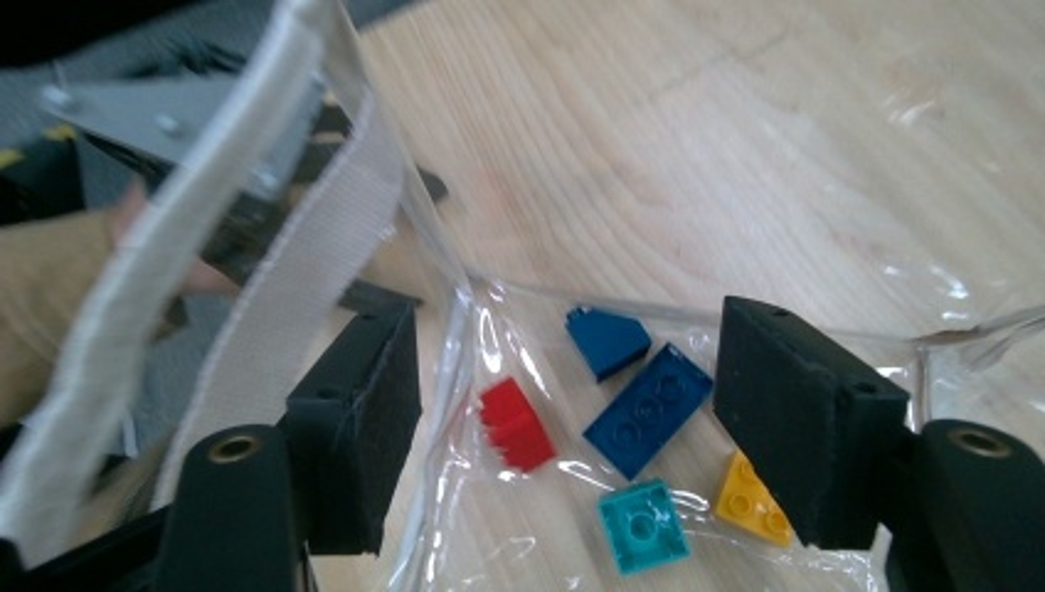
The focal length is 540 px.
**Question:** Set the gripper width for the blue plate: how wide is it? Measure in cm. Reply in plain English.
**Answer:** Just about 3.1 centimetres.

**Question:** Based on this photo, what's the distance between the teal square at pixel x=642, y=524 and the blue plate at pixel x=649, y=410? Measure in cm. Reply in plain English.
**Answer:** Looks like 5.2 centimetres.

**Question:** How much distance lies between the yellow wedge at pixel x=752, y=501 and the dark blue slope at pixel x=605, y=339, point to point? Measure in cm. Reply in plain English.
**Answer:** I'd say 9.5 centimetres.

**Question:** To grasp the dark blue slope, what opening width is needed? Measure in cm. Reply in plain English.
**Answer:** I'd say 2.8 centimetres.

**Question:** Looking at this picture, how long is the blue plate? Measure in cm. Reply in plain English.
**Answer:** 6.1 centimetres end to end.

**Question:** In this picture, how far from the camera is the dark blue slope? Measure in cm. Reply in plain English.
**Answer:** The dark blue slope sits about 25.3 centimetres away.

